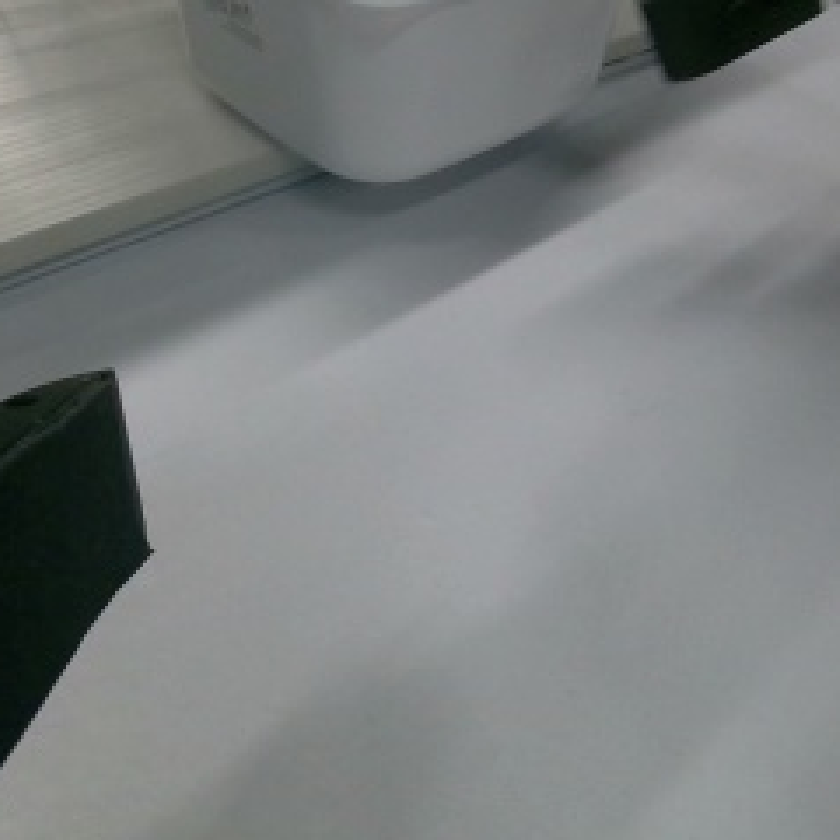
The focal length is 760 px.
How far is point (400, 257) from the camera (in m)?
0.231
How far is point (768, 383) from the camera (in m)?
0.211
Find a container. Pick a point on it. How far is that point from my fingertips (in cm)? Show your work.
Where the fingertips would meet: at (485, 387), depth ≈ 10.8 cm
Container: at (411, 71), depth ≈ 19.4 cm
Forward = object depth − fingertip depth = 19.4 − 10.8 = 8.6 cm
Right of the fingertips ≈ -1.5 cm
Down from the fingertips ≈ -8.5 cm
Straight-line distance = √(forward² + right² + down²) = √(8.6² + (-1.5)² + (-8.5)²) = 12.2 cm
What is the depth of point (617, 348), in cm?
21.4
